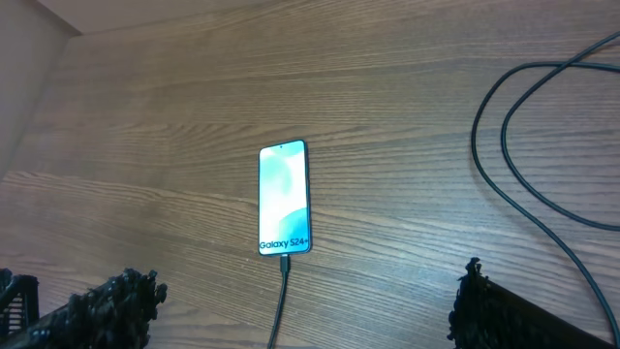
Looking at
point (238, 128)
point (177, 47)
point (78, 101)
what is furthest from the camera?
point (78, 101)

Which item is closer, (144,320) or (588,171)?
(144,320)

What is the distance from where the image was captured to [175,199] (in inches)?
20.35

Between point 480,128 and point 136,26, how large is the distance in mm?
769

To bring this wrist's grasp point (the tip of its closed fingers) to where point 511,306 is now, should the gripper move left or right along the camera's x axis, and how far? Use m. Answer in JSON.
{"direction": "right", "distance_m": 0.047}

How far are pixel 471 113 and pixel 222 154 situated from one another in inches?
14.37

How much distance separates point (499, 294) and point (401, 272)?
0.980 ft

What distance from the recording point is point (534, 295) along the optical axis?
1.006 ft

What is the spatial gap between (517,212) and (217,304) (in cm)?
38.7

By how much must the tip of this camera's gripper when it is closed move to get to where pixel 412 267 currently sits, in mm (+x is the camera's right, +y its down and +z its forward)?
(119, 72, 260)

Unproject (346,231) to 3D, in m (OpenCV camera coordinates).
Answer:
(0.049, 0.073, 0.396)

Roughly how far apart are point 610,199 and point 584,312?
114 mm

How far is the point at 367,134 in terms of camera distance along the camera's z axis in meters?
0.43

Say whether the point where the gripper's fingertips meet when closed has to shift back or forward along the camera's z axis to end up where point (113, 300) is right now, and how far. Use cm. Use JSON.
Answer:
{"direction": "back", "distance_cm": 2.0}

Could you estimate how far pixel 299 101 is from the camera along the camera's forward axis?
0.49 metres

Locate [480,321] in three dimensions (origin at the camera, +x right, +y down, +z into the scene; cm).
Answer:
(4.6, 4.0, 8.3)

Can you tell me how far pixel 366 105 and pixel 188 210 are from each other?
0.32m

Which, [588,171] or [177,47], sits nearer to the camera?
[588,171]

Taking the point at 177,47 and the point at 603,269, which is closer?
the point at 603,269

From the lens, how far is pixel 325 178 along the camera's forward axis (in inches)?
16.90

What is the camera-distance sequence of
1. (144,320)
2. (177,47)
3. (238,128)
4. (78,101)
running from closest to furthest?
(144,320) → (238,128) → (177,47) → (78,101)

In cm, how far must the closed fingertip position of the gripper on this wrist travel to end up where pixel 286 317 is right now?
32.9

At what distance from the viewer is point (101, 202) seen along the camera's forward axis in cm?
58.3

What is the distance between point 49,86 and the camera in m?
0.80

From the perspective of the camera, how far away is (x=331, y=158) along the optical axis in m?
0.44

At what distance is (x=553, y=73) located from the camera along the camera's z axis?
362 mm

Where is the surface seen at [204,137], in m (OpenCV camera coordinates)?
(-0.175, -0.061, 0.537)
